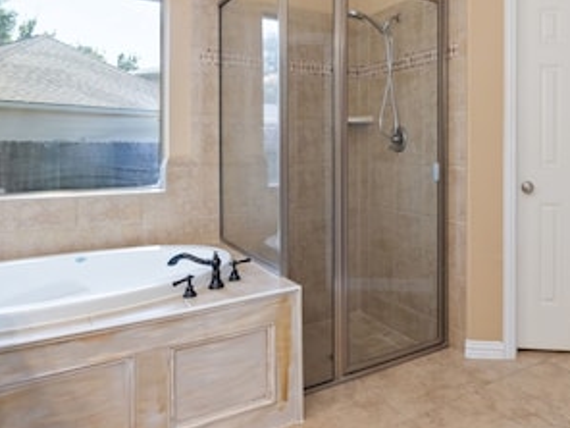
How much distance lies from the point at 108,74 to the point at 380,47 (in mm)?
1507

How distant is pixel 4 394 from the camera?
1.75 m

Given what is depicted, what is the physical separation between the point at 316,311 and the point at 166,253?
0.87 metres

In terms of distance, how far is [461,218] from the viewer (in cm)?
247

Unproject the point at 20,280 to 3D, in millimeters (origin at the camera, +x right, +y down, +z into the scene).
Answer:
(-1135, 272, 2598)

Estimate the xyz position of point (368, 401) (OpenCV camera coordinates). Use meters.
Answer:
(0.40, 0.82, 2.23)

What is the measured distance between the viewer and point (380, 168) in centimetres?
255

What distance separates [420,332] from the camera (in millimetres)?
2661

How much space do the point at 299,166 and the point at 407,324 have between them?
1087mm

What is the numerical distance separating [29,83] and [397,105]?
187cm

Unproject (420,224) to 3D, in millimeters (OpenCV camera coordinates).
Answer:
(781, 53, 2644)

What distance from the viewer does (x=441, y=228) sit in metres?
2.59

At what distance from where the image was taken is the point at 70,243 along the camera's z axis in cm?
281

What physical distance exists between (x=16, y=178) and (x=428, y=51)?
7.23ft

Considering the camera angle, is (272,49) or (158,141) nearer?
(272,49)

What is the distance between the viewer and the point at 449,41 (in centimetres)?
244

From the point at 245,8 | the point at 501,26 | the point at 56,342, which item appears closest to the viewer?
the point at 56,342

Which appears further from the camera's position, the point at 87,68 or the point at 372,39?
the point at 87,68

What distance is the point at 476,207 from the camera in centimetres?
240

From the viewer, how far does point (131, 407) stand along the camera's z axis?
1.88m

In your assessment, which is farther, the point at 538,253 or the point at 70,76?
the point at 70,76

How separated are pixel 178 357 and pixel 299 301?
0.48 meters

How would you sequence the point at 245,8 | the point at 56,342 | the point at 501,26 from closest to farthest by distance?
the point at 56,342, the point at 501,26, the point at 245,8
